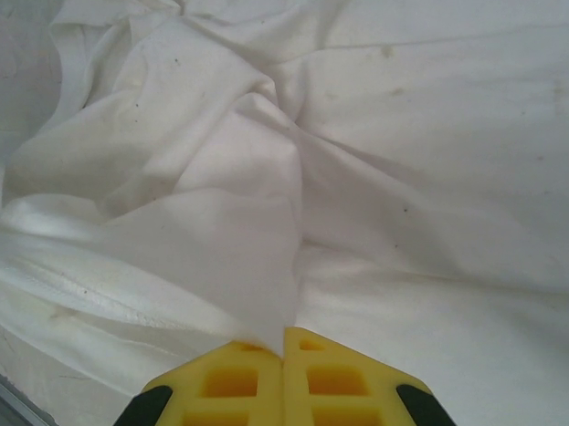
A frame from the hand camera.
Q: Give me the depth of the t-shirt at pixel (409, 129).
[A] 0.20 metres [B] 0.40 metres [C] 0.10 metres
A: A
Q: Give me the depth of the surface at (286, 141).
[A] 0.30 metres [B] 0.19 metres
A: B
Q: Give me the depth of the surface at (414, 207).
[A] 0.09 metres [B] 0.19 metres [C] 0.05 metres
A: B
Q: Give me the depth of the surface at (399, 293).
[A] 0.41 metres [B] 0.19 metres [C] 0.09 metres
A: B
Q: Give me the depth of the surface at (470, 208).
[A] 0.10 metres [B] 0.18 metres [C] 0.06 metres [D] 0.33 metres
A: B
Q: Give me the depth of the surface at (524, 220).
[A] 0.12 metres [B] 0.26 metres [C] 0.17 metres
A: C
